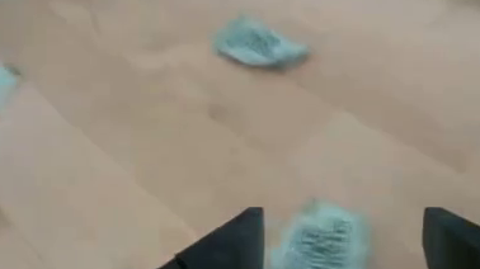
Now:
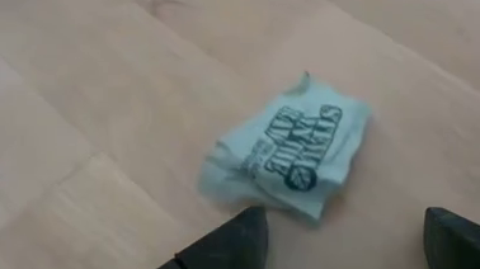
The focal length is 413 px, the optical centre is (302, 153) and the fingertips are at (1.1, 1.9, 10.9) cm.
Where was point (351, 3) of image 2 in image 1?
[359, 111]
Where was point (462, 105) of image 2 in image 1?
[445, 184]
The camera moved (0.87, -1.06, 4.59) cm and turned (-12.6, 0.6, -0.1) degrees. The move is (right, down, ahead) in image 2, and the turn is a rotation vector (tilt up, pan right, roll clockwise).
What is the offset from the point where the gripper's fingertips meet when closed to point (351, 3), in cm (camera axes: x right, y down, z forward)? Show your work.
Match in image 1: (359, 111)
Lens distortion: small
Corrected for the turn = (359, 111) rotated by (12.6, -0.6, 0.1) degrees = (357, 16)
Parallax in y = 16 - 3 = 13 px
Pixels from centre = 16 - 153 = -137 px
Depth = (focal length · move down - pixels from centre · move ahead) / parallax = (413 · (-1.06) - (-137) · 4.59) / 13 = (-437.78 - (-628.83)) / 13 = 191.05 / 13 = 14.7 cm
Right of the camera = (x - centre x) · depth / focal length = (351 - 302) · 14.7 / 413 = 1.7 cm
Down from the camera = (y - centre y) · depth / focal length = (3 - 153) · 14.7 / 413 = -5.3 cm
Offset = (right, down, depth) - fingertips = (1.7, -5.3, 14.7) - (1.1, 1.9, 10.9) = (0.6, -7.2, 3.8) cm
Between the fingers? no
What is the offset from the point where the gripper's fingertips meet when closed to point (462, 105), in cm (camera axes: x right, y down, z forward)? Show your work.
Match in image 1: (445, 184)
Lens distortion: small
Corrected for the turn = (445, 184) rotated by (12.6, -0.6, 0.1) degrees = (441, 93)
Parallax in x = 441 - 462 = -21 px
Pixels from centre = 441 - 302 = 139 px
Depth = (focal length · move right - pixels from centre · move ahead) / parallax = (413 · 0.87 - 139 · 4.59) / (-21) = (359.31 - 638.01) / (-21) = -278.7 / (-21) = 13.3 cm
Right of the camera = (x - centre x) · depth / focal length = (462 - 302) · 13.3 / 413 = 5.2 cm
Down from the camera = (y - centre y) · depth / focal length = (105 - 153) · 13.3 / 413 = -1.5 cm
Offset = (right, down, depth) - fingertips = (5.2, -1.5, 13.3) - (1.1, 1.9, 10.9) = (4.1, -3.4, 2.4) cm
Between the fingers? no
